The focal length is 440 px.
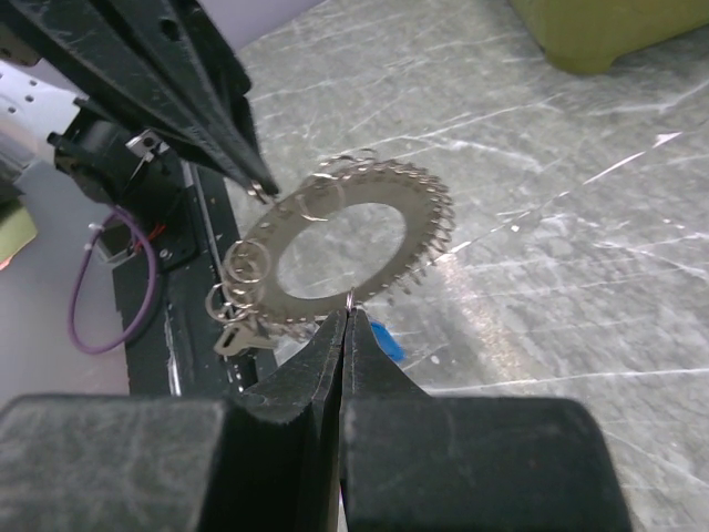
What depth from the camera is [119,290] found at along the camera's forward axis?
1.666ft

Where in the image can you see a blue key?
(384,340)

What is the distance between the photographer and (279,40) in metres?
0.666

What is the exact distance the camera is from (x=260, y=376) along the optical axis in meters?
0.412

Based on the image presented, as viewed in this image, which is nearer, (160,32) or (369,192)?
(160,32)

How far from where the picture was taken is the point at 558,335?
13.62 inches

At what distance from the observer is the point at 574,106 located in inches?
17.49

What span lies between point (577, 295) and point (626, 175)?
0.421 feet

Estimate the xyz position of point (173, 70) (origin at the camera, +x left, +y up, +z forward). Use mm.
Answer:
(82, 84, 187)

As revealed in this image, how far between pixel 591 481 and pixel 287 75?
26.07 inches

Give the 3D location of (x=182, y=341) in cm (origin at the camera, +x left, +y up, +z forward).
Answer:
(18.7, -8.1, 44.8)

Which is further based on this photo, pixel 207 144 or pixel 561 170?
pixel 561 170

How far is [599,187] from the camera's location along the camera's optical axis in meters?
0.394

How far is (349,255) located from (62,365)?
34.8 centimetres

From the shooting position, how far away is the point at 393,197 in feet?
0.764

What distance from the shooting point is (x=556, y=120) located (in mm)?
443

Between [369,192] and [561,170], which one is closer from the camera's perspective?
[369,192]

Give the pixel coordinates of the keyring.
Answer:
[334, 249]

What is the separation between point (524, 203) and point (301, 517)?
1.291 feet
